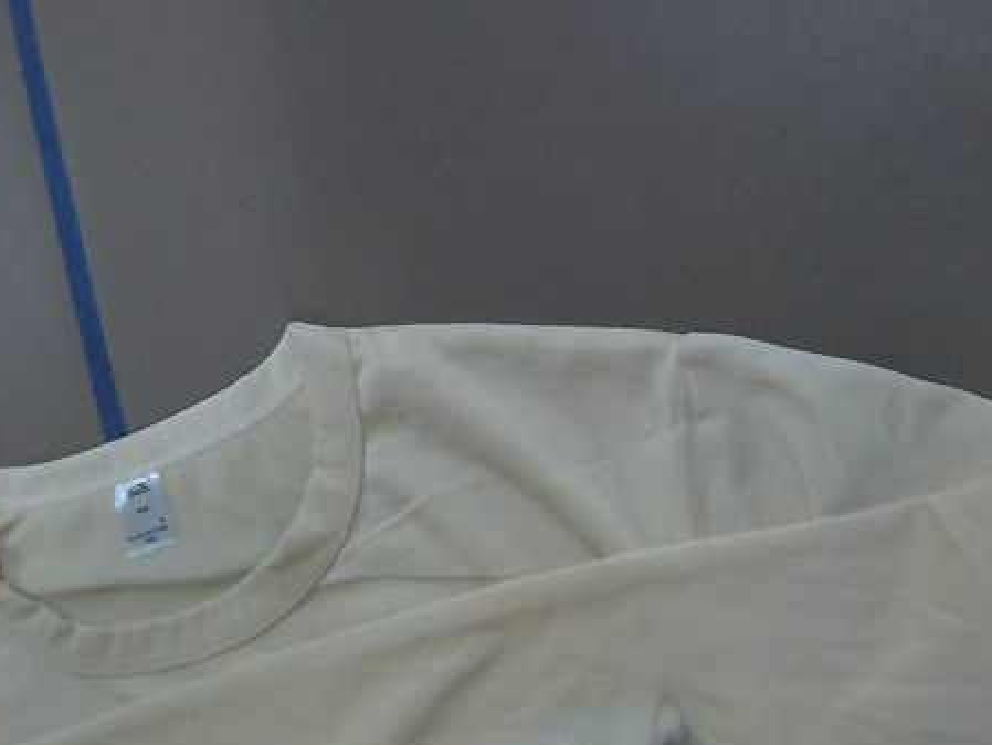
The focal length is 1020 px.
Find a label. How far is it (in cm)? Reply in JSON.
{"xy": [144, 505], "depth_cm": 35.9}
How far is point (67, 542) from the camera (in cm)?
36.9
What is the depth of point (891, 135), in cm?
28.7
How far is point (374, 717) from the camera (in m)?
0.32
